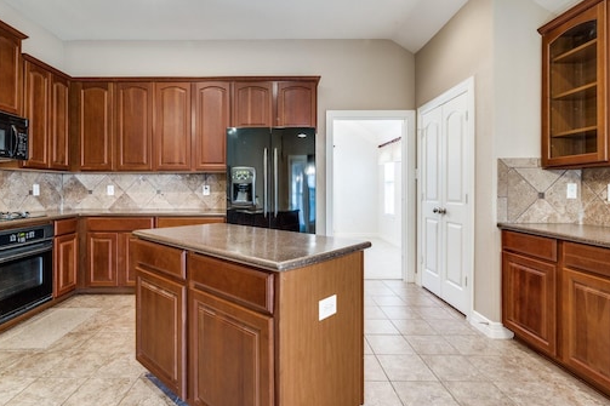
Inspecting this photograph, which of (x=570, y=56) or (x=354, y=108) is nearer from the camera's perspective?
(x=570, y=56)

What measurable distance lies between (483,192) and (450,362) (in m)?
1.41

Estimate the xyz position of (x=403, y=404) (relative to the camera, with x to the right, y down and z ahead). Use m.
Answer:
(0.54, 1.13, 1.93)

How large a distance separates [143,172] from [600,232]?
4.37 meters

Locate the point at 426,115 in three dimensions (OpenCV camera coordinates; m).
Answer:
(1.41, -1.04, 4.08)

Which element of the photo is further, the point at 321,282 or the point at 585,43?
the point at 585,43

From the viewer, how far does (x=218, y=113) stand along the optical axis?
12.7 ft

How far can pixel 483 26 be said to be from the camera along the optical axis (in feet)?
9.66

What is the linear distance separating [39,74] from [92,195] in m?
1.52

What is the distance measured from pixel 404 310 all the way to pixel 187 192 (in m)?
2.91

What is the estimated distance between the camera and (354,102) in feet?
14.3

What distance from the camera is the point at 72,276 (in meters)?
3.41

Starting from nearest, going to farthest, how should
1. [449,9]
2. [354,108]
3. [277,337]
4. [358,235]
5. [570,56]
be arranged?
[277,337] → [570,56] → [449,9] → [354,108] → [358,235]

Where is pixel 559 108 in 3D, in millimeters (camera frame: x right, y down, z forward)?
(1957, -737, 2766)

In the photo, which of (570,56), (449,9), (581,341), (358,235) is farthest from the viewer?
(358,235)

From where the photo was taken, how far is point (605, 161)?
237cm

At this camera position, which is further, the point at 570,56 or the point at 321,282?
the point at 570,56

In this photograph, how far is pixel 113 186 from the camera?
4.09 meters

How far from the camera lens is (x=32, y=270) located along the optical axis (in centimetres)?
283

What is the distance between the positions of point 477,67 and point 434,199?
1.41m

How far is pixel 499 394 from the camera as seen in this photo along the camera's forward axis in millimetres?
2060

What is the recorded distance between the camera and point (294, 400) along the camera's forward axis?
1259 millimetres

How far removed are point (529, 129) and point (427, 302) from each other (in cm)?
192
